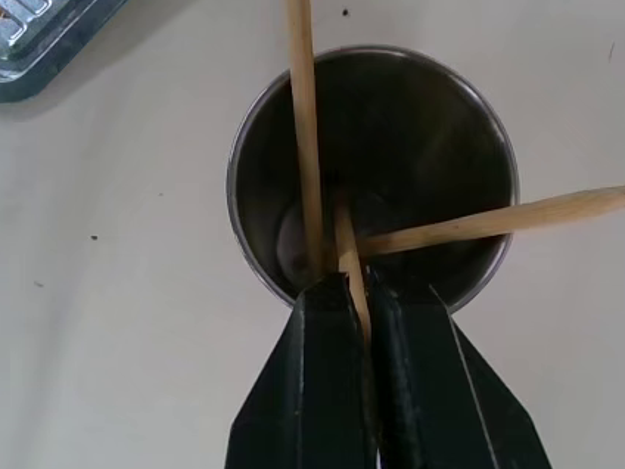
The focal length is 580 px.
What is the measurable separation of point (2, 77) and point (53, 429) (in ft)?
0.405

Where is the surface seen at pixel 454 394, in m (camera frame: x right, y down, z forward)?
(0.016, 0.018, 0.064)

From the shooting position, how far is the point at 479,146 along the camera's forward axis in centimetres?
11.3

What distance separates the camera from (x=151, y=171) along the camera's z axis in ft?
0.687

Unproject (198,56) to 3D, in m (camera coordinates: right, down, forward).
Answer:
(-0.042, -0.066, 0.218)

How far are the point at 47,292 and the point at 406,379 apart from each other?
0.551ft

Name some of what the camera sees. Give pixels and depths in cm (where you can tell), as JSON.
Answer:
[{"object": "skewer", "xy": [348, 254], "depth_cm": 10.4}, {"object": "cup", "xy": [370, 167]}]

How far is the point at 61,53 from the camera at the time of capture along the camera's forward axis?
0.210 metres

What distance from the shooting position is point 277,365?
71 millimetres

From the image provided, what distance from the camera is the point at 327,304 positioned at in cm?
7.7

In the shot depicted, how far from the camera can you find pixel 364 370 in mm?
69

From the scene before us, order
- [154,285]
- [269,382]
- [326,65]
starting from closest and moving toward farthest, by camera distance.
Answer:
1. [269,382]
2. [326,65]
3. [154,285]

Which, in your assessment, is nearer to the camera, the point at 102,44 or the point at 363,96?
the point at 363,96

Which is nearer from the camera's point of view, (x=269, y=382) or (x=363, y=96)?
(x=269, y=382)

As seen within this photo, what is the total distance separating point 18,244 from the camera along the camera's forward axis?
203 mm

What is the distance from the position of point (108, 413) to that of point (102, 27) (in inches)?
5.44

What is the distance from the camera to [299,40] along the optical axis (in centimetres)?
11.6

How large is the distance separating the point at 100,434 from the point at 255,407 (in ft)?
0.486
